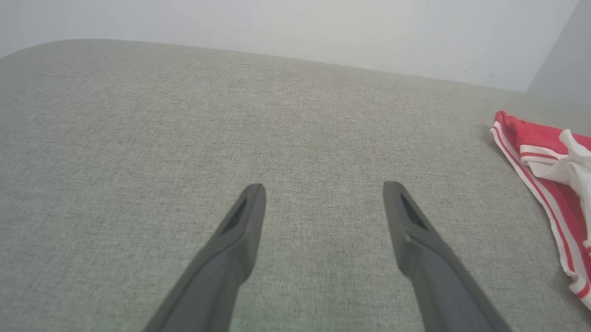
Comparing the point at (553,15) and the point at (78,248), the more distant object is the point at (553,15).
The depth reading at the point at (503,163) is 24 centimeters.
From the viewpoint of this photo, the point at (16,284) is 17 centimeters away.
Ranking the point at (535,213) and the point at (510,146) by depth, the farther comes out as the point at (510,146).
